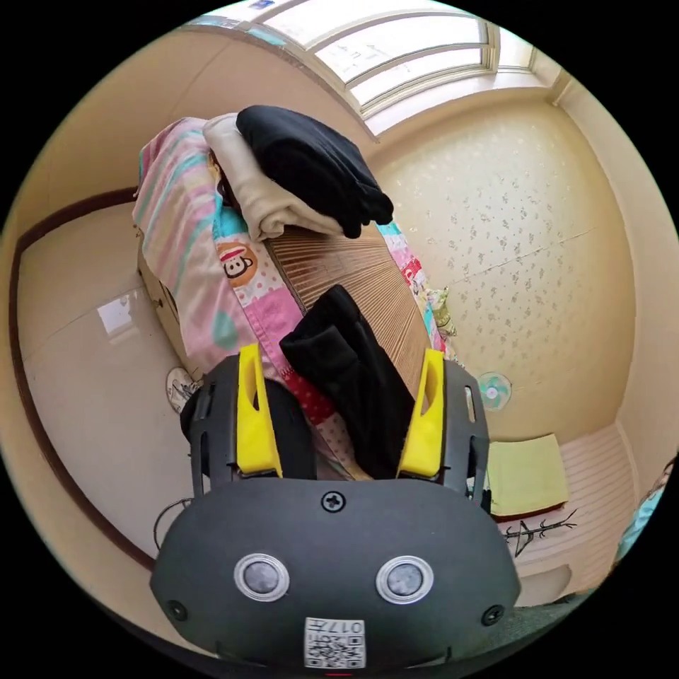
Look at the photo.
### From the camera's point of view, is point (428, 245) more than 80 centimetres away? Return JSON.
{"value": true}

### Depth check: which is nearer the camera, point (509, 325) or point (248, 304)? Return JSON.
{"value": "point (248, 304)"}

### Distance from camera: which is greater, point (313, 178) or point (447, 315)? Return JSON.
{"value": "point (447, 315)"}

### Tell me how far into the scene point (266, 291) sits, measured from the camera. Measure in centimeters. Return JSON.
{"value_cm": 36.3}

